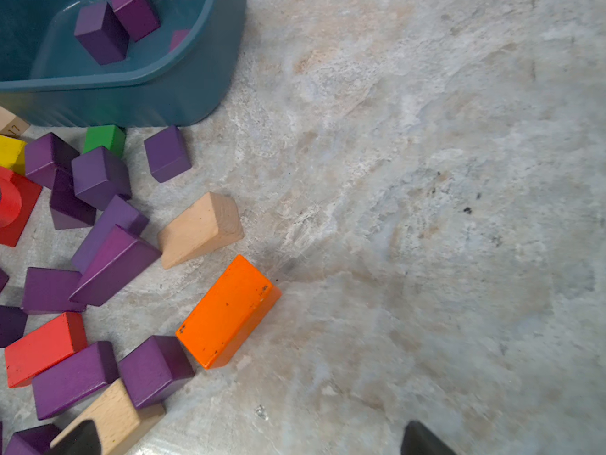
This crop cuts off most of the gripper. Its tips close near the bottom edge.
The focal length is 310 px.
Input: For alignment with the dark teal plastic tub seen at (132, 100), would you move the gripper left or right?
A. left
B. right
Output: A
Input: Based on the hand-eye camera, up or down to aim at the dark teal plastic tub seen at (132, 100)?
A. up
B. down
Output: A
Input: Determine the axial distance between the fingertips and the dark teal plastic tub seen at (132, 100).
A. 30 centimeters
B. 46 centimeters
C. 19 centimeters
D. 70 centimeters
Output: C
